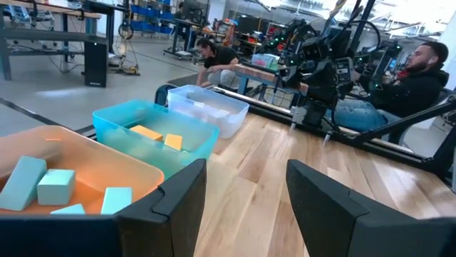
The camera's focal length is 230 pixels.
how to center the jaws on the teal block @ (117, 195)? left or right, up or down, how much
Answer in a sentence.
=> The horizontal and vertical correction to target the teal block @ (117, 195) is 14.0 cm to the left and 10.6 cm down.
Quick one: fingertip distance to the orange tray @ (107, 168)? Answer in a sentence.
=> The separation between the fingertips and the orange tray measures 25.5 cm.
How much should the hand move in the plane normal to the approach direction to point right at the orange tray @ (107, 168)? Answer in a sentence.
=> In the gripper frame, pointing the fingers straight at the orange tray @ (107, 168) calls for a shift of 17.0 cm to the left and 9.3 cm down.
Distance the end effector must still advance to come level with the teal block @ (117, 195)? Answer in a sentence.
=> The forward distance from the fingertips along the gripper's pointing direction to the teal block @ (117, 195) is 12.8 cm.
